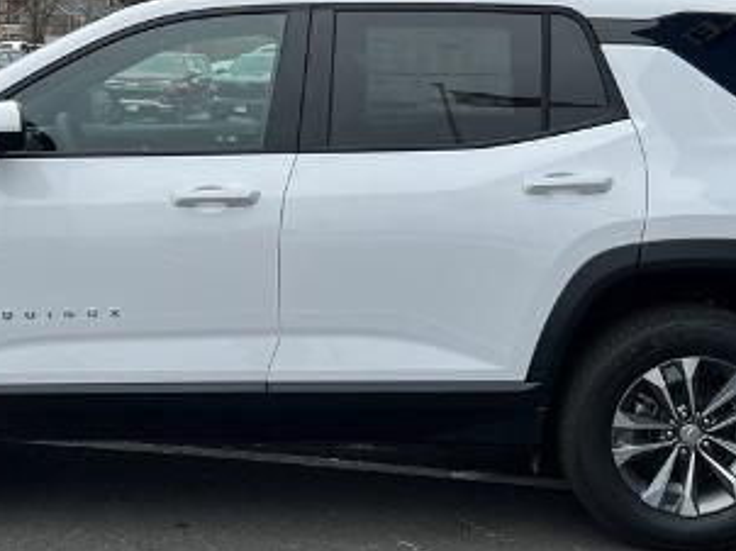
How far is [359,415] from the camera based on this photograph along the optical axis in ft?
14.7

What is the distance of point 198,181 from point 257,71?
43 centimetres

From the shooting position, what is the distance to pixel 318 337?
4438 millimetres

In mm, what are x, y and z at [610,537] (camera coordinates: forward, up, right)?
(4781, -868, 799)

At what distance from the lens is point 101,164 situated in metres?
4.39

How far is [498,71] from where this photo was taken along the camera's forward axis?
458cm

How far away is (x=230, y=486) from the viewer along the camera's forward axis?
525 centimetres

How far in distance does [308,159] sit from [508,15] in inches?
32.7

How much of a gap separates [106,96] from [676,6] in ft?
6.14

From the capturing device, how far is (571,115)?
456 centimetres

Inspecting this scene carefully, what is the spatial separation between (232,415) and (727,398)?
5.16 ft

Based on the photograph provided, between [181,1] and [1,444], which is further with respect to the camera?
[1,444]

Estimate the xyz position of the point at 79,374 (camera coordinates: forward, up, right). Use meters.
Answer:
(4.39, -0.31, -0.91)

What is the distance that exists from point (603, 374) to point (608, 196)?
564mm

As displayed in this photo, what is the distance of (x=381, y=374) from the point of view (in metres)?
4.46

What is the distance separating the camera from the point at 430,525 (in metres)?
4.90

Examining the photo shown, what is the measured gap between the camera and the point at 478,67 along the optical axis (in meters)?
4.58

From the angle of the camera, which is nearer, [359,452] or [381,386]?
[381,386]

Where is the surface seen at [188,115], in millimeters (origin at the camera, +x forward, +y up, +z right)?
(4473, 512, -574)

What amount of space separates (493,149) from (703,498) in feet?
4.33
